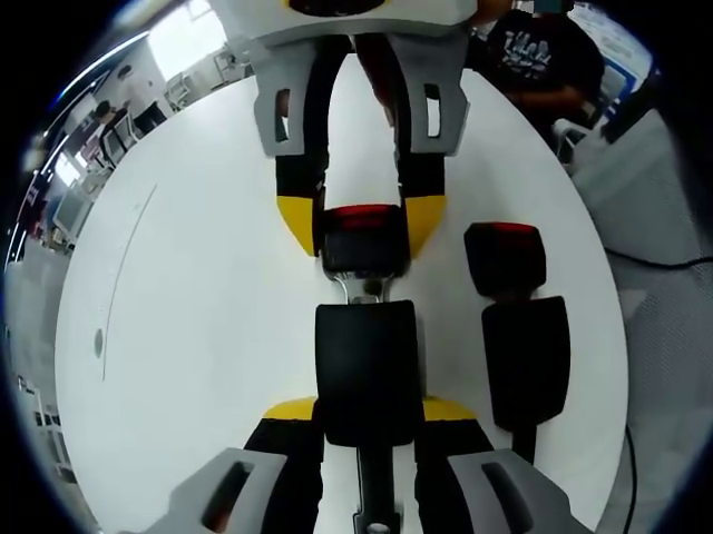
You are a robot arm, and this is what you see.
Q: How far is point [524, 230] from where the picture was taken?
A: 0.120 meters.
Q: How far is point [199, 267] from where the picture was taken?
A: 0.164 meters.
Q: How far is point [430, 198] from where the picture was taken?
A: 0.109 meters.
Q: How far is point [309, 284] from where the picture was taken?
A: 0.152 meters.
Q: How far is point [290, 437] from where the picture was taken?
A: 0.067 meters.
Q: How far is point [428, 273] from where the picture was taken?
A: 0.149 meters.
